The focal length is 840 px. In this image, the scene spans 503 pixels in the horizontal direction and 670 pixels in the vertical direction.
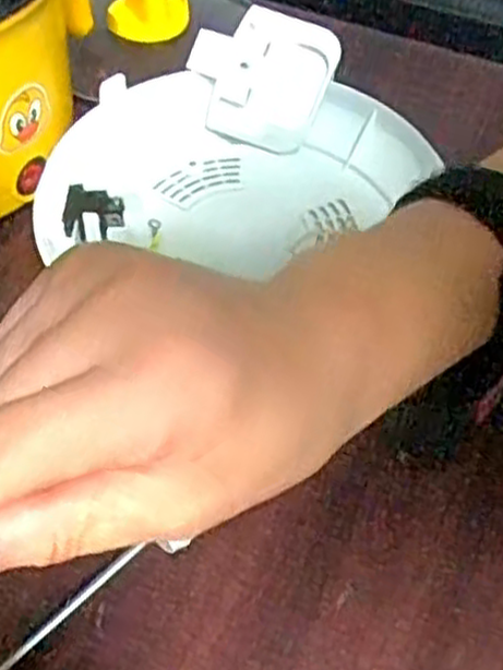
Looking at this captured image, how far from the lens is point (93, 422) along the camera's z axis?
0.583 ft

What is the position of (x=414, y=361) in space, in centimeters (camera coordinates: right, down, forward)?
(4.7, 0.8, 25.1)

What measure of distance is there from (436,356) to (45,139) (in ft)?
0.879

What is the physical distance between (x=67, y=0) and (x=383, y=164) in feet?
0.732

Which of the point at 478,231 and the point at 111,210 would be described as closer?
the point at 478,231

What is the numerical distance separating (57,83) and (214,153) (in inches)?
3.83

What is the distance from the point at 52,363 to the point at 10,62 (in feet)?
0.801

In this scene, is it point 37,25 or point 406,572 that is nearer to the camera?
point 406,572

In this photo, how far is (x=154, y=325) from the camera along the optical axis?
185 mm

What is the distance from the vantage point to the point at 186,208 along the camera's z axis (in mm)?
458

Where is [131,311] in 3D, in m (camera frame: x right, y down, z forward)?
(-0.027, -0.005, 0.189)

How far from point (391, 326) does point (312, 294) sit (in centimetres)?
2.5

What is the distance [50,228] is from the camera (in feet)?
1.355

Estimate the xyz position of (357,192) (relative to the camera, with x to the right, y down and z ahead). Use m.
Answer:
(0.061, -0.082, 0.483)

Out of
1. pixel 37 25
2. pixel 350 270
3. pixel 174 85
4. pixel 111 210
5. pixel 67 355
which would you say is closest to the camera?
pixel 67 355

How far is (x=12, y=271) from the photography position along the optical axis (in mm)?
440

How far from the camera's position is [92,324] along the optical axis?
18.7 centimetres

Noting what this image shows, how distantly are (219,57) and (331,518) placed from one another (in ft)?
0.916

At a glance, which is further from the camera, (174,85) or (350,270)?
(174,85)

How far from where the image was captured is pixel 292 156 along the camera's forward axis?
1.592 ft

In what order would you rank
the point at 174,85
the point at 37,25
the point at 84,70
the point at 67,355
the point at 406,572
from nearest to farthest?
the point at 67,355 → the point at 406,572 → the point at 37,25 → the point at 174,85 → the point at 84,70

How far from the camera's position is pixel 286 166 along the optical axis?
48.4 centimetres

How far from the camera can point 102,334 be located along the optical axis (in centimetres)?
18.5
